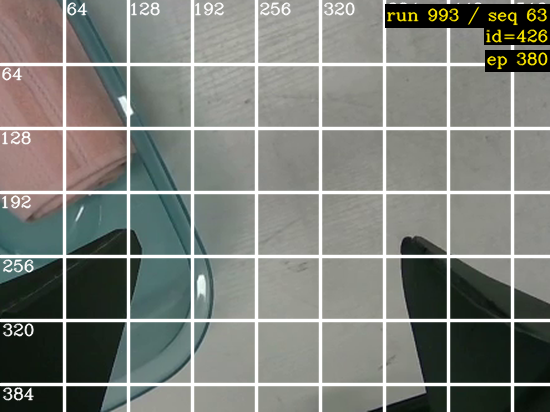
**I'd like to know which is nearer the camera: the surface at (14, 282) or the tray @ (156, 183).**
surface at (14, 282)

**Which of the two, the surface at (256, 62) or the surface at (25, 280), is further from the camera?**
surface at (256, 62)

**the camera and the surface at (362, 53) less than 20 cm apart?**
No

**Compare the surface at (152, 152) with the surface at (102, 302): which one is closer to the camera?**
surface at (102, 302)

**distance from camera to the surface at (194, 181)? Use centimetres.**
36.3

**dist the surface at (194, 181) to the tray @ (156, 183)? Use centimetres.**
5.3

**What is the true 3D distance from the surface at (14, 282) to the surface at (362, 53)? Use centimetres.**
28.7

